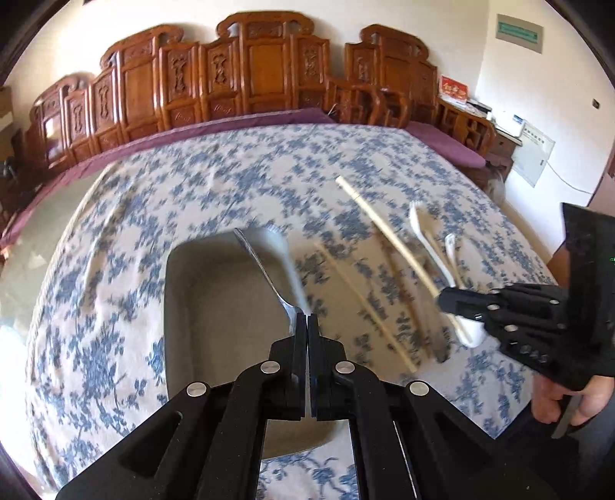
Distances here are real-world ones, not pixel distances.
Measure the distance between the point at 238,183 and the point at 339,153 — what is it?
0.804 ft

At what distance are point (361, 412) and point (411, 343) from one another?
0.19m

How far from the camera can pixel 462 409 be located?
0.17m

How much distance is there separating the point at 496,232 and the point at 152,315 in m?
0.59

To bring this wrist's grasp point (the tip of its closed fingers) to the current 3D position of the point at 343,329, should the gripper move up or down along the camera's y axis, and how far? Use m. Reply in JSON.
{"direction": "down", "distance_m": 0.034}

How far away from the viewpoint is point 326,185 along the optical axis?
0.40 meters

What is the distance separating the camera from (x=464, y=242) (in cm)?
33.0

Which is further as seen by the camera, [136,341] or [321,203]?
[321,203]

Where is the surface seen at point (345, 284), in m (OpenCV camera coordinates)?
(0.044, 0.026, 0.266)

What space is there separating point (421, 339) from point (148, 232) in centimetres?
39.7

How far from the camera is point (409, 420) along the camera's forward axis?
5.4 cm

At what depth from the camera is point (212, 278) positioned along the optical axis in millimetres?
255

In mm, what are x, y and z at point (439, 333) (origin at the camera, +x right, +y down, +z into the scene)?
(149, 81, 228)

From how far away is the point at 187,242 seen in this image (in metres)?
0.22

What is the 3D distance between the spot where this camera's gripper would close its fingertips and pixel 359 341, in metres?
0.11

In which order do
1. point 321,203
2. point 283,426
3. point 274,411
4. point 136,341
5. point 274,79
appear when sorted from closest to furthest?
point 274,411, point 283,426, point 136,341, point 321,203, point 274,79

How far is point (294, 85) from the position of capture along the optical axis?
1003mm

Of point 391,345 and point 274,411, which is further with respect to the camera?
point 391,345

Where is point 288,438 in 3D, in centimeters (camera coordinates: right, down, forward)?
(-1.5, 14.9, 15.8)

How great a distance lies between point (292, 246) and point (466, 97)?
1910mm

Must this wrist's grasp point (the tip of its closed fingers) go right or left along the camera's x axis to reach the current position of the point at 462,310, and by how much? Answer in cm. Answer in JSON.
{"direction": "right", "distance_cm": 12.0}

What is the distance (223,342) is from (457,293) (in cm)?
21.4

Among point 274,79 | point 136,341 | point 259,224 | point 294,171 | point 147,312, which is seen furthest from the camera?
point 274,79

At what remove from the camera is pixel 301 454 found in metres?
0.15

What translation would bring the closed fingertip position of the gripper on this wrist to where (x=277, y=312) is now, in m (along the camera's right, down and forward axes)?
(-0.030, 0.016, 0.105)

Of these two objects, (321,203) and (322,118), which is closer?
(321,203)

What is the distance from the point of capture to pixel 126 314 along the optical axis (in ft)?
0.70
